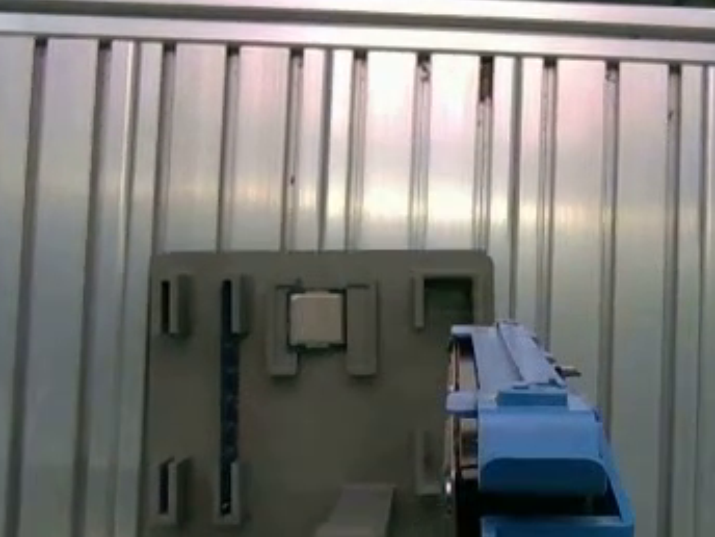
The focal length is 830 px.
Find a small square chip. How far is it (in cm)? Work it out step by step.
Pixel: (319, 319)
Edges: (318, 292), (318, 348)
Size in the image = 348 - 292 = 56 px
True size ≈ 3.3 cm
Depth = focal length · true size / size in the image = 830 · 3.3 / 56 = 48.9 cm
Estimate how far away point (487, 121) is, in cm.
52.4
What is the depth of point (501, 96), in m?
0.521
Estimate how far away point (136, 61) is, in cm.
51.7
